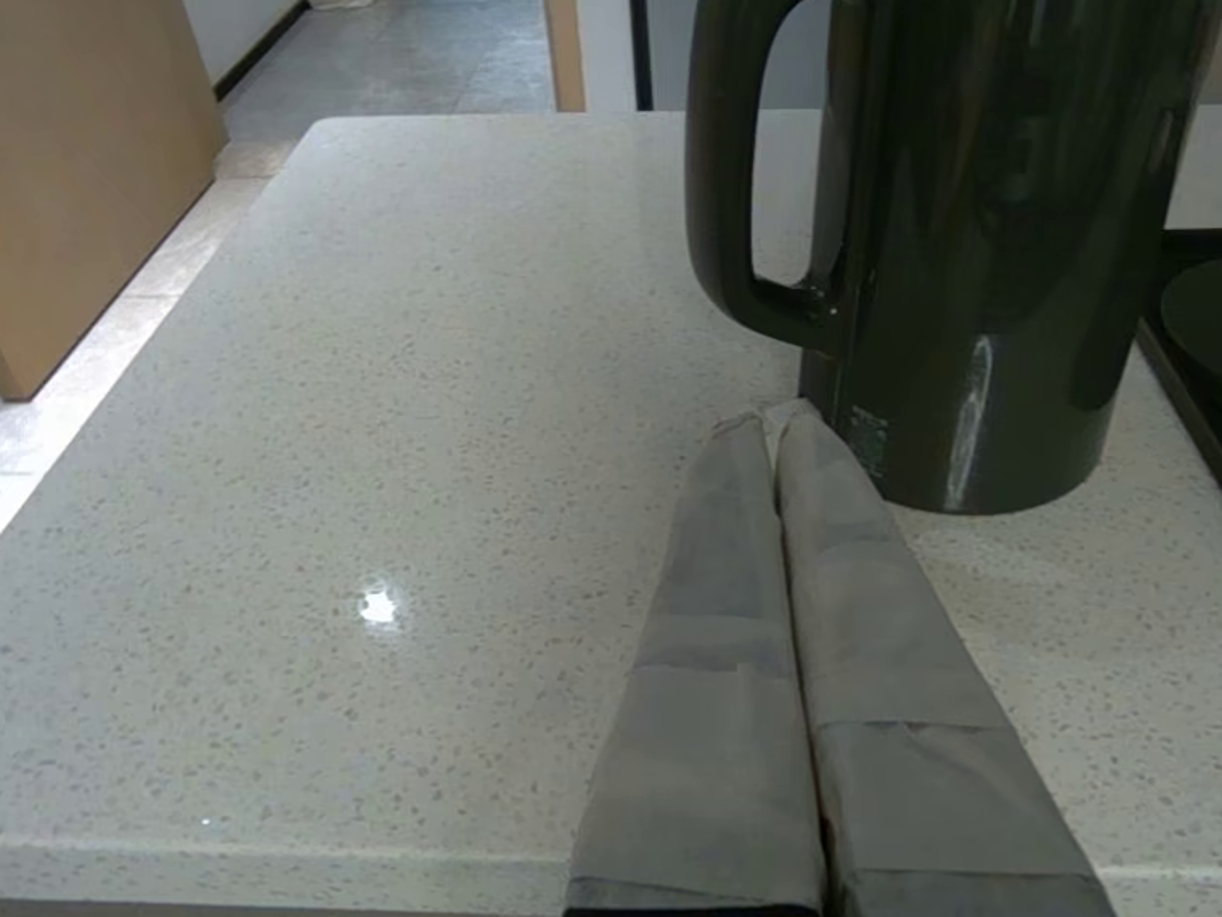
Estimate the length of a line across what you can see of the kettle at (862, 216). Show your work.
True span ≈ 17.2 cm
Edges: (686, 216), (1166, 216)
Span in pixels = 1166 − 686 = 480 px
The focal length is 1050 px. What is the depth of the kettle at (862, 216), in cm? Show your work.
Depth = focal length × true span ÷ span in pixels = 1050 × 17.2 ÷ 480 = 37.6 cm
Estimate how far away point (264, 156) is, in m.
3.34
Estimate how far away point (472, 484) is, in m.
0.49
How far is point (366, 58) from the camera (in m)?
3.94
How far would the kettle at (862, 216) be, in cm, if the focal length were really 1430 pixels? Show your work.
Depth = focal length × true span ÷ span in pixels = 1430 × 17.2 ÷ 480 = 51.2 cm
